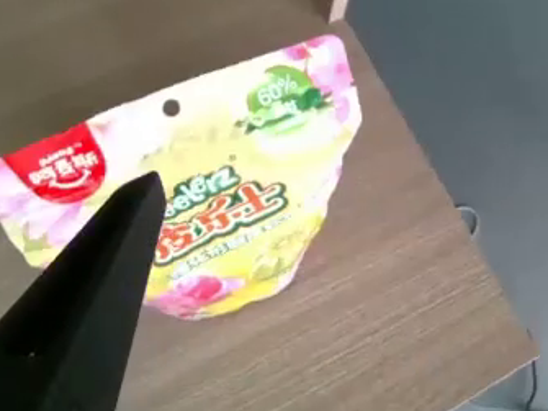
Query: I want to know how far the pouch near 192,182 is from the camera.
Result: 26.7 centimetres
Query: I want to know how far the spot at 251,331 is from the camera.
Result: 42.1 centimetres
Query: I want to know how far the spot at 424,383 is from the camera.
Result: 41.5 centimetres
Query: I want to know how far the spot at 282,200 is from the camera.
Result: 30.2 centimetres
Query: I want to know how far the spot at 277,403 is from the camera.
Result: 40.8 centimetres
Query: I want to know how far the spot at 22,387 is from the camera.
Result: 7.2 centimetres
